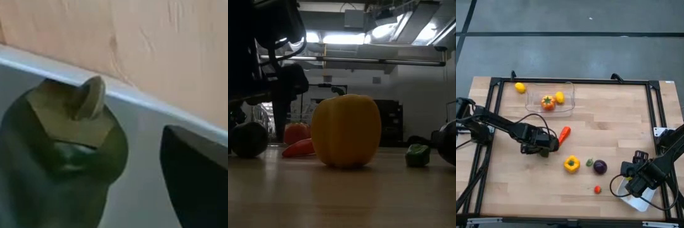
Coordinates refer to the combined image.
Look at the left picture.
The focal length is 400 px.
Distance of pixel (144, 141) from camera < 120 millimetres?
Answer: no
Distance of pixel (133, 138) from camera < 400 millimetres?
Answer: yes
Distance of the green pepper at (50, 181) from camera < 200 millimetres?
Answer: yes
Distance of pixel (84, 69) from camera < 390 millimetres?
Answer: yes
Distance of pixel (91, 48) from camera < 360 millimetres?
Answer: yes
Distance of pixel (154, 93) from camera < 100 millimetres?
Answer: no
